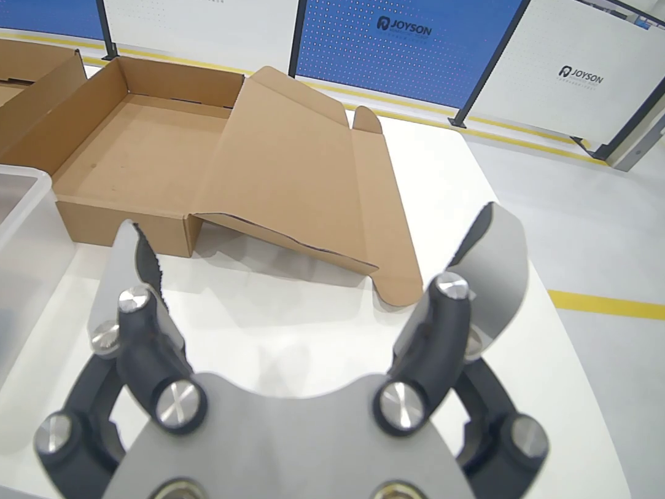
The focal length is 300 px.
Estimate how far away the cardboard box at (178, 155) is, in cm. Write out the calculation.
Actual size ~ 48.0 cm
Opposite edges: (34, 126), (399, 200)
Size in the image = sqrt((399 - 34)**2 + (200 - 126)**2) = 372 px
Depth = focal length * actual size / size in the image = 300 * 48.0 / 372 = 38.7 cm
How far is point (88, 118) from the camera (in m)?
0.417
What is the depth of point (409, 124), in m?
0.592
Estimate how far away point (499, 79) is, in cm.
220.0
